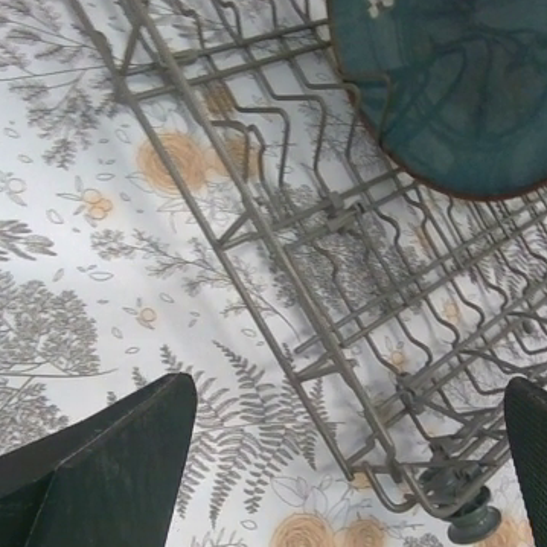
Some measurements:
[request] In a horizontally flipped, selfie-style version of this photo, is the dark teal plate located at 486,69 on the right or left?
[reply] left
[request] Would a gripper nudging the rack located at 489,293 straight to the image's vertical midline push it left or right?
[reply] left
